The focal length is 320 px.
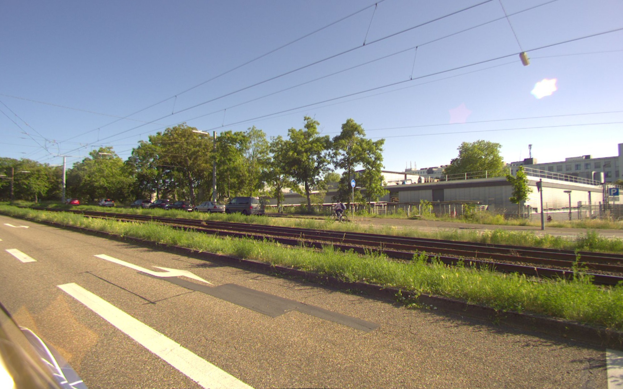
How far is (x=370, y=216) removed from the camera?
30.0 m

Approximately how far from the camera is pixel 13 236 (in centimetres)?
1353

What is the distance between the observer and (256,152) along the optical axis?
51.6 metres

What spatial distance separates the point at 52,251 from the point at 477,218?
84.9 feet

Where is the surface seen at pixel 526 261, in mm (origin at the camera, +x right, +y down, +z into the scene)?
(5656, 1694, 8313)

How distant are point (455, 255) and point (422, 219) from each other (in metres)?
17.8

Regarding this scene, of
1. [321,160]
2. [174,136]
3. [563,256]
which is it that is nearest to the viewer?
[563,256]

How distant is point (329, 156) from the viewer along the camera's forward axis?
111 feet

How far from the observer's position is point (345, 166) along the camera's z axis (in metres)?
33.9

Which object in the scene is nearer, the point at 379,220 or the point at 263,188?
the point at 379,220

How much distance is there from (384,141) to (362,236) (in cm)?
2124

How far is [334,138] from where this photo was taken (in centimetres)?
3519

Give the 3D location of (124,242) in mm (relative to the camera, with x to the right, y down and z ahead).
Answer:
(-6339, 1664, 11254)

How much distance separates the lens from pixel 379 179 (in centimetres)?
3246

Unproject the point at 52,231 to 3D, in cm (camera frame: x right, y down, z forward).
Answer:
(-1189, 176, 1511)

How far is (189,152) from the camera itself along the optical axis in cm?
4965

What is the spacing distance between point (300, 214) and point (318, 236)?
20.5 metres

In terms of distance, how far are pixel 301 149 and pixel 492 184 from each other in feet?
88.4

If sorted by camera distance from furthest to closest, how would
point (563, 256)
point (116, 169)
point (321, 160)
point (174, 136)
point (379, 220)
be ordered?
point (116, 169) > point (174, 136) > point (321, 160) > point (379, 220) > point (563, 256)

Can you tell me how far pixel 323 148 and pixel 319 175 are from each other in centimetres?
350

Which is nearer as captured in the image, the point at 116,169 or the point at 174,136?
the point at 174,136

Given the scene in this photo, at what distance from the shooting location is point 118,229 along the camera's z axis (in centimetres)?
1279

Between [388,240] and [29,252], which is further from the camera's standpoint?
[388,240]
